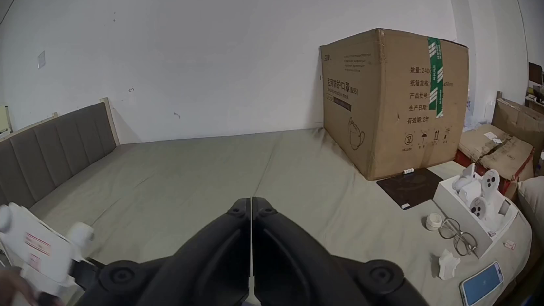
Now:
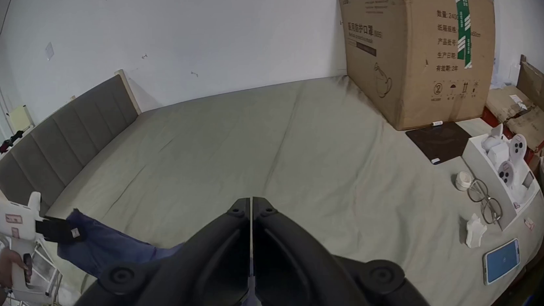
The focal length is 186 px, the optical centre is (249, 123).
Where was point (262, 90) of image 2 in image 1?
[241, 138]
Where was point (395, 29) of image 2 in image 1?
[369, 87]
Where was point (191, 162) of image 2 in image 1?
[166, 202]
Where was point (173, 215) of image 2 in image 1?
[145, 251]
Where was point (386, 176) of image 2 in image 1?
[356, 224]
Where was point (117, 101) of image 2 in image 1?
[98, 128]
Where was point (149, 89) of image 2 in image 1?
[131, 123]
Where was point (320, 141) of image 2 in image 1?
[293, 191]
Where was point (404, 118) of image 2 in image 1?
[375, 168]
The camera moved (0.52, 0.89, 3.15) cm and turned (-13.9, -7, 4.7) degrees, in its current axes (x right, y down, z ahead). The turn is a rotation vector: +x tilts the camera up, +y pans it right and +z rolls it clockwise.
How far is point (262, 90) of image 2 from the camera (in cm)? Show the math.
In image 1: (241, 138)
Lens distortion: small
With the camera's turn undone = (241, 138) rotated by (13.9, 7, -4.7) degrees = (263, 92)
Parallax in y = 92 − 90 = 2 px, too small to triangulate
Depth ≈ 103.4 cm
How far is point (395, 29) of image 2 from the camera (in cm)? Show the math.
In image 1: (369, 87)
Lens distortion: too large to triangulate
Depth ≈ 39.2 cm
